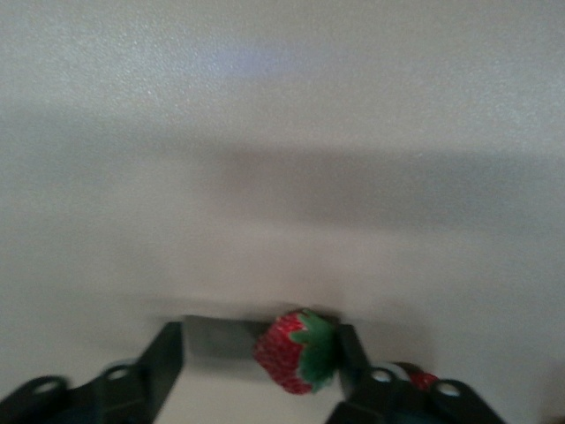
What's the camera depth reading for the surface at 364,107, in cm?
12.7 cm.

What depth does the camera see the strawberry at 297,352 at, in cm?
13.6 cm.

